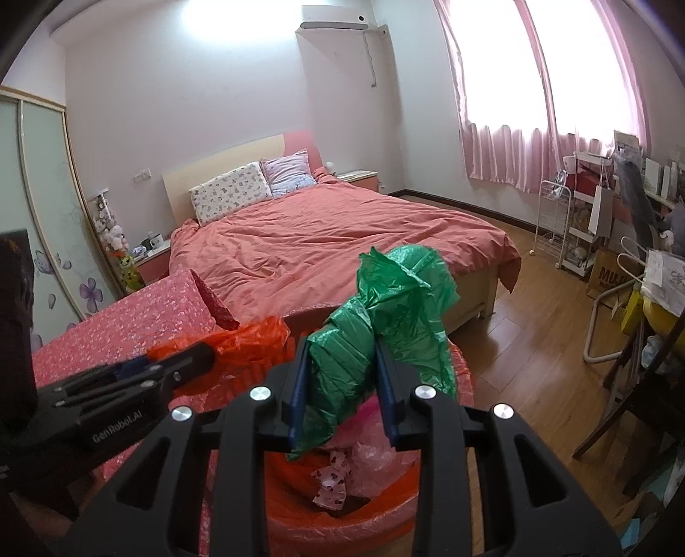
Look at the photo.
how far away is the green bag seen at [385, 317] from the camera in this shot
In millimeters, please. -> 117 mm
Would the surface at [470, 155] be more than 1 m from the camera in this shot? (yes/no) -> Yes
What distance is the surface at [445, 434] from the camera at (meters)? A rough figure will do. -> 0.06 m
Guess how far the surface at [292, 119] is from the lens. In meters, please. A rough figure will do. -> 2.22 m
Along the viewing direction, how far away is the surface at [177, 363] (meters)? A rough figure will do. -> 0.13 m
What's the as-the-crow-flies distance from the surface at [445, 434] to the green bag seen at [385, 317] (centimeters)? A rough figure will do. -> 7 cm
